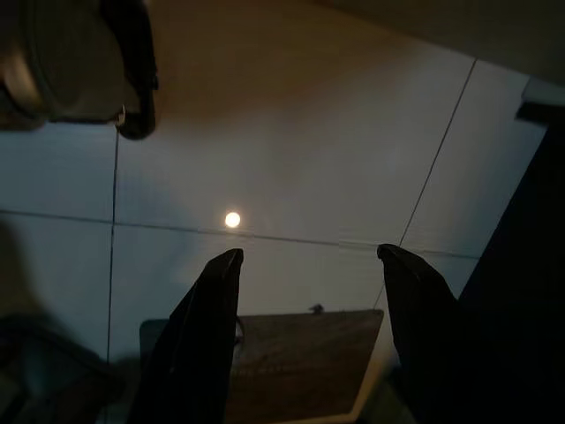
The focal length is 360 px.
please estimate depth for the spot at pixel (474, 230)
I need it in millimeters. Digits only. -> 815
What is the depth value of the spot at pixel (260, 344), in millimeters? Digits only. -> 815
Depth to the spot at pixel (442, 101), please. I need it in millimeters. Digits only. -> 658
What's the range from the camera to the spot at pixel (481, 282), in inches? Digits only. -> 33.1
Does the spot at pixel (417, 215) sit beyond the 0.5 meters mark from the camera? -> Yes
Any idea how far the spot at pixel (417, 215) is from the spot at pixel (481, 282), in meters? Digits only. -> 0.260
